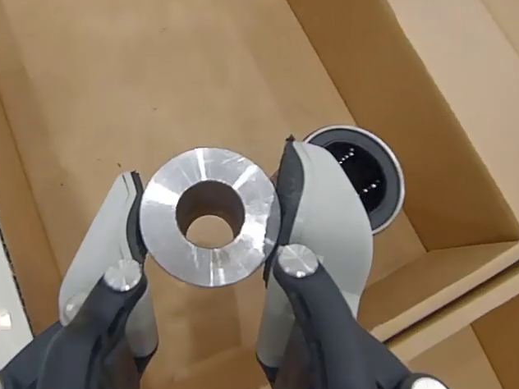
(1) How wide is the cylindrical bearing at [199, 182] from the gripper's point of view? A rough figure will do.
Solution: 38 mm.
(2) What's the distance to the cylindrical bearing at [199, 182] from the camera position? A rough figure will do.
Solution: 110 mm.
